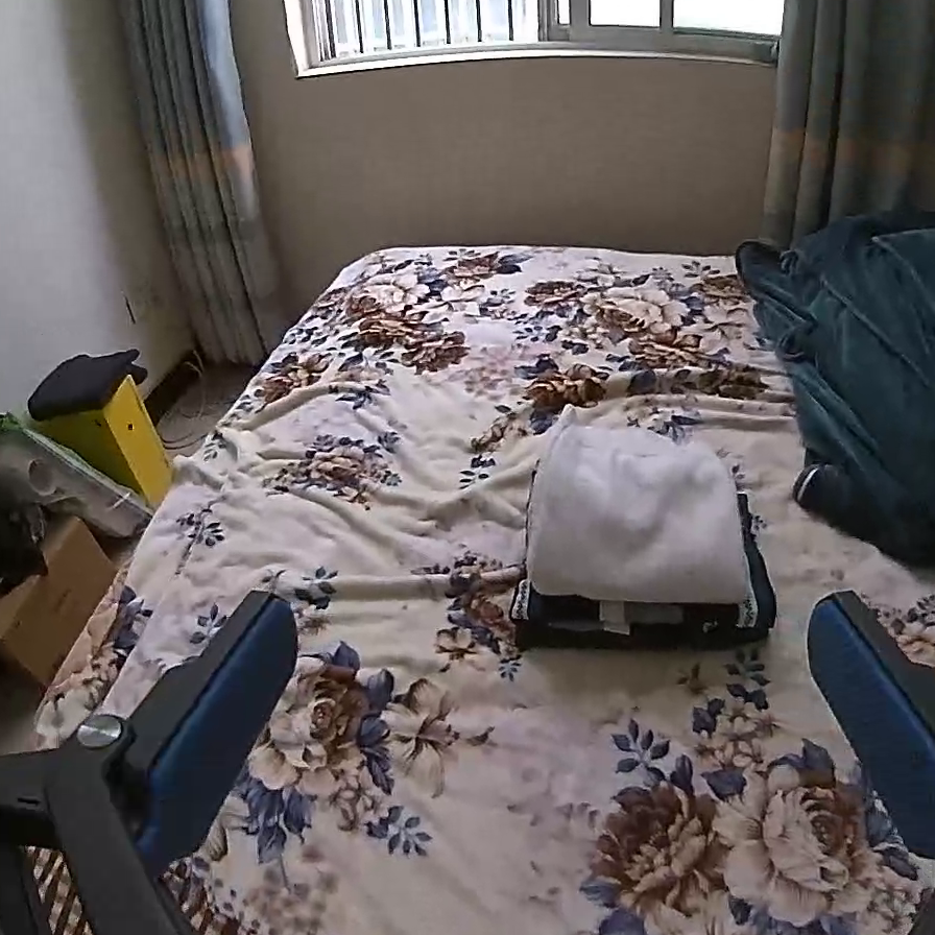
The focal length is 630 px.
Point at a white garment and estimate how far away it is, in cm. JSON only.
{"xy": [633, 512], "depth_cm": 73.0}
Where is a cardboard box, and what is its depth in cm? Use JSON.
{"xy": [36, 621], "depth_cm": 102.7}
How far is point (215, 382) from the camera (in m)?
2.067
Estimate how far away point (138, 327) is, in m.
1.763
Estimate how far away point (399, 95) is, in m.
1.650
